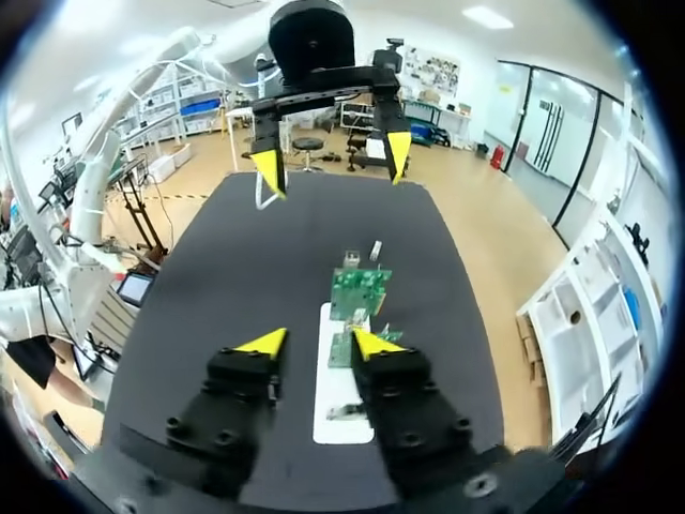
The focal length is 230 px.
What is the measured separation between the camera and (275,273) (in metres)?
0.423

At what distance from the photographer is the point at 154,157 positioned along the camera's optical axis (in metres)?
2.829

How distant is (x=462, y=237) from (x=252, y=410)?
205.8 cm

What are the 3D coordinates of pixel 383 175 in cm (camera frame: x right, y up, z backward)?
(63.8, 85.5, -244.3)

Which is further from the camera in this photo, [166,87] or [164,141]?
[164,141]

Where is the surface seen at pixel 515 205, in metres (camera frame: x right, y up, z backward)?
(2.581, 0.616, -2.280)

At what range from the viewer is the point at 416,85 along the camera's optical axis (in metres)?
3.114

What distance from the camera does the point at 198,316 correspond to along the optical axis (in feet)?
1.121

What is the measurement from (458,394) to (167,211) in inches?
98.43

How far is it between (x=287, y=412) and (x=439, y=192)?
252.3 centimetres

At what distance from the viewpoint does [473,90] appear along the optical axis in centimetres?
294.4

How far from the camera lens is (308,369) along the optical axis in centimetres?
29.9

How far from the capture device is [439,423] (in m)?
0.053

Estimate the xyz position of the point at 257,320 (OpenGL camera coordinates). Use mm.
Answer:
(-117, -118, -351)

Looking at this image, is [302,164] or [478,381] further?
[302,164]

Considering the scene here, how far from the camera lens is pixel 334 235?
1.670 ft

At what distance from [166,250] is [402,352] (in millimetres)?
1850

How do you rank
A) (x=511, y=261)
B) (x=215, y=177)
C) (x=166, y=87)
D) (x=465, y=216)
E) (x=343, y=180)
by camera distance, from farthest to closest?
(x=166, y=87) → (x=215, y=177) → (x=465, y=216) → (x=511, y=261) → (x=343, y=180)

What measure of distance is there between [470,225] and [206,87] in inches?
185.78

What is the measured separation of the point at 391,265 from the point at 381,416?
40.5cm

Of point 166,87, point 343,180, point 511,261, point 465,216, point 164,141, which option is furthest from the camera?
point 164,141

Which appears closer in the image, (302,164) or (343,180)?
(343,180)

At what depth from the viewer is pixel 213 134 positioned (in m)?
3.577
